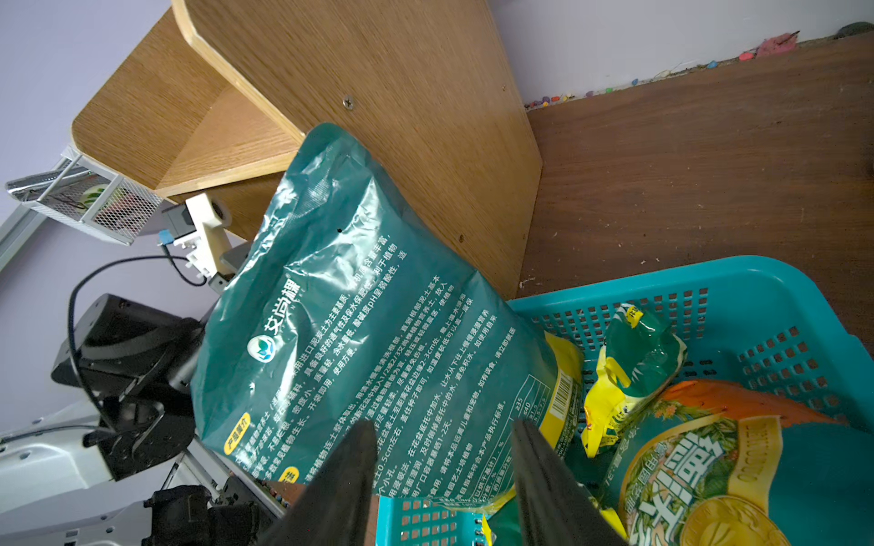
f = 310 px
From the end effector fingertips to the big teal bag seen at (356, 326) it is 11 cm.
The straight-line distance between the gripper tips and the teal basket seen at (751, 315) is 30 cm.
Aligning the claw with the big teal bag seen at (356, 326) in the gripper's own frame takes 5 cm left and 3 cm down.
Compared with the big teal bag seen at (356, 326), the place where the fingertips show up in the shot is lower.
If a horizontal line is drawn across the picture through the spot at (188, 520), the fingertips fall above it.
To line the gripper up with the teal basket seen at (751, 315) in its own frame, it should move 25 cm right and 6 cm down.
